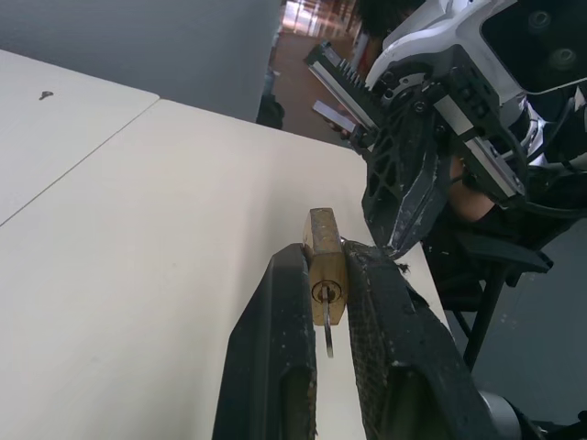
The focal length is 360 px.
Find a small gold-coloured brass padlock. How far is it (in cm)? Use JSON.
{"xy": [325, 268], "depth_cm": 9.5}
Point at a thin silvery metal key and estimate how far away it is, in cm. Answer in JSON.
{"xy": [327, 332], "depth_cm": 9.8}
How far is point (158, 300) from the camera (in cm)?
24.8
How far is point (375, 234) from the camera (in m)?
0.128
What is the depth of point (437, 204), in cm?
13.1
